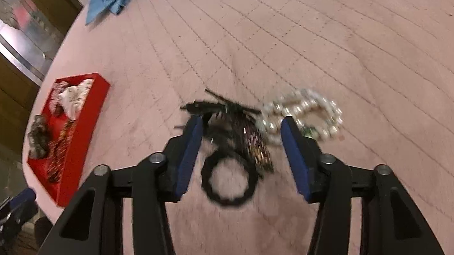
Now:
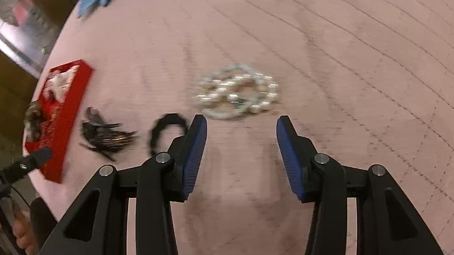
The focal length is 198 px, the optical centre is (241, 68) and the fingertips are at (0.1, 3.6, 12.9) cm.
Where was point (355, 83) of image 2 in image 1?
[410, 109]
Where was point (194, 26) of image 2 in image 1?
[237, 44]
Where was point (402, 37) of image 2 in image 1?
[439, 63]
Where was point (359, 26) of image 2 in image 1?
[405, 53]
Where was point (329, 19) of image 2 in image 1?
[377, 44]
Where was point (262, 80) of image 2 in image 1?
[329, 106]
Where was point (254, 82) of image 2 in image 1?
[323, 108]
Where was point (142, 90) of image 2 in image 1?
[181, 113]
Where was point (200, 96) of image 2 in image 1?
[267, 123]
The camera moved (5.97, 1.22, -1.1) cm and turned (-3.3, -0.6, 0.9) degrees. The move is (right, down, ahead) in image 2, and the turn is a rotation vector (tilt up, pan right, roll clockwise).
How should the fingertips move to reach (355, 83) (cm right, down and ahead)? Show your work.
Same point in image 1: (410, 109)
Lens distortion: too large to triangulate
Estimated depth ≈ 14.5 cm
Right of the camera ≈ 9.5 cm
Down from the camera ≈ 1.2 cm
Offset = (right, down, depth) - fingertips = (9.5, 1.2, 14.5) - (0.1, 3.6, 12.9) = (9.4, -2.4, 1.6) cm
Is that point where the fingertips would close? no
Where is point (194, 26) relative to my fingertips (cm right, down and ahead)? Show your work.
Same point in image 1: (237, 44)
Lens distortion: small
Without the rotation = (237, 44) rotated by (3.3, 0.6, -0.9) degrees = (239, 32)
Parallax in x = 239 - 194 = 45 px
Pixels from centre = 239 - 241 = -2 px
Depth = (focal length × move right - pixels from centre × move ahead) / parallax = (198 × 5.97 - (-2) × (-1.1)) / 45 = (1182.06 - 2.2) / 45 = 1179.86 / 45 = 26.2 cm
Right of the camera ≈ -6.4 cm
Down from the camera ≈ -5.7 cm
Offset = (right, down, depth) - fingertips = (-6.4, -5.7, 26.2) - (0.1, 3.6, 12.9) = (-6.5, -9.3, 13.3) cm
Is that point where the fingertips would close? no
